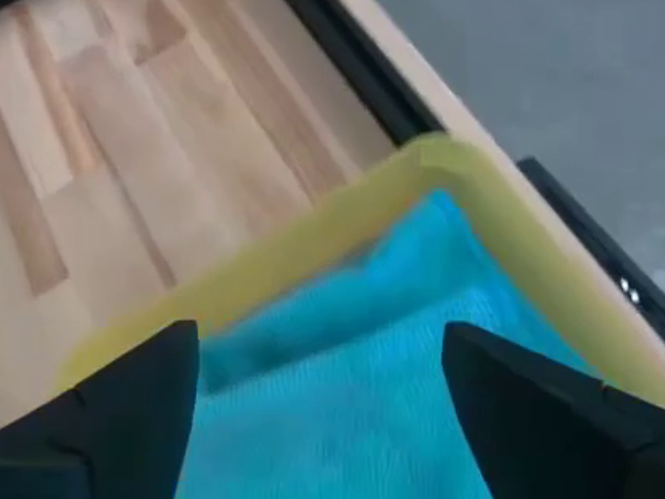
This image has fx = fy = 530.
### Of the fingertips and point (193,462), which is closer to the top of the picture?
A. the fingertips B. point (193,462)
A

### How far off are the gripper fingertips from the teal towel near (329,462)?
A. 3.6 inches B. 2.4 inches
A

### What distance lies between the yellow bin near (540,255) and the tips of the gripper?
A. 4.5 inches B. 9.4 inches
A

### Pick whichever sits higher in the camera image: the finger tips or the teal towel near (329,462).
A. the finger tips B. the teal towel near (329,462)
A

